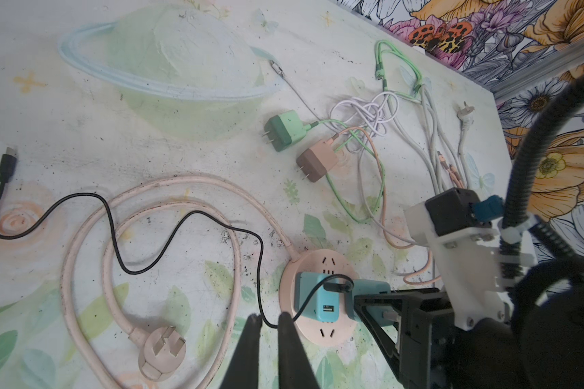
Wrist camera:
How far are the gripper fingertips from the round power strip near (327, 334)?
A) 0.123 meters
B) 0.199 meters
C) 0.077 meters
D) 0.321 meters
B
